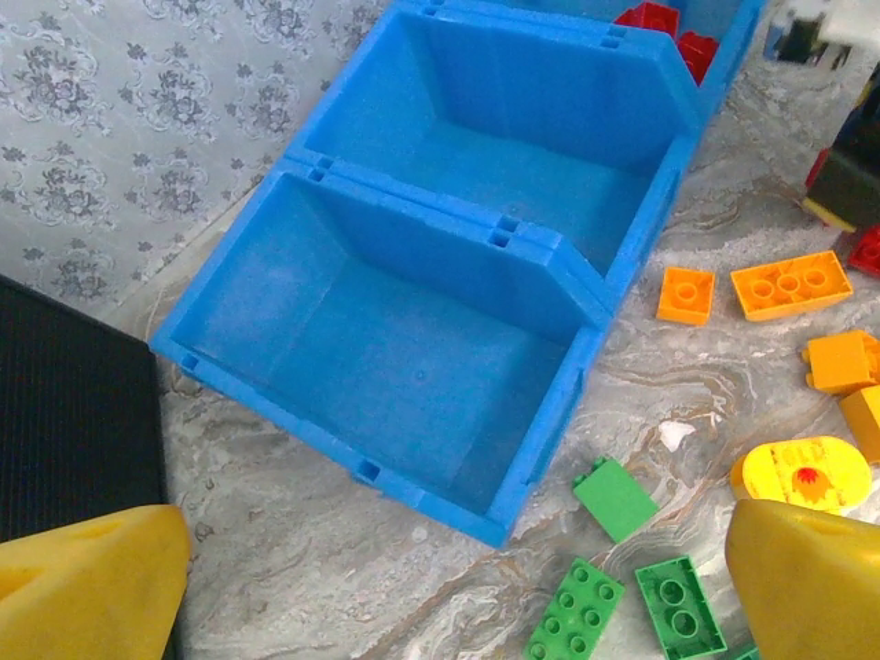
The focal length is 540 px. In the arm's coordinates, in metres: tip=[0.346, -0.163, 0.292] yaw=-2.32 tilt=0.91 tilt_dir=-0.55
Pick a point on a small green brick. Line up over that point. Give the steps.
Small green brick: at (575, 618)
Going straight down, the gripper lands at: (564, 568)
Error right in the picture ≈ 0.005 m
Error up in the picture ≈ -0.026 m
Picture right, in the arm's axes = (cos(yaw), sin(yaw)) = (cos(-2.32), sin(-2.32)) = (-0.681, -0.732)
Picture up, in the arm's axes = (-sin(yaw), cos(yaw)) = (0.732, -0.681)
Move = error right × picture right + error up × picture up = 0.005 × (-0.681, -0.732) + (-0.026) × (0.732, -0.681) = (-0.022, 0.014) m
New position = tip + move = (0.346, -0.163) + (-0.022, 0.014) = (0.324, -0.149) m
Length of the move = √((-0.022)² + 0.014²) = 0.026 m
Lined up before moving (within 0.02 m)? 0.026 ≥ 0.02, so no
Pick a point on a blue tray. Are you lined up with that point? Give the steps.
Blue tray: at (422, 343)
Going straight down, the gripper lands at: (564, 568)
Error right in the picture ≈ -0.092 m
Error up in the picture ≈ 0.158 m
Picture right, in the arm's axes = (cos(yaw), sin(yaw)) = (cos(-2.32), sin(-2.32)) = (-0.681, -0.732)
Picture up, in the arm's axes = (-sin(yaw), cos(yaw)) = (0.732, -0.681)
Move = error right × picture right + error up × picture up = -0.092 × (-0.681, -0.732) + 0.158 × (0.732, -0.681) = (0.178, -0.040) m
New position = tip + move = (0.346, -0.163) + (0.178, -0.040) = (0.524, -0.203) m
Length of the move = √(0.178² + (-0.040)²) = 0.182 m
Lined up (within 0.02 m)? 0.182 ≥ 0.02, so no
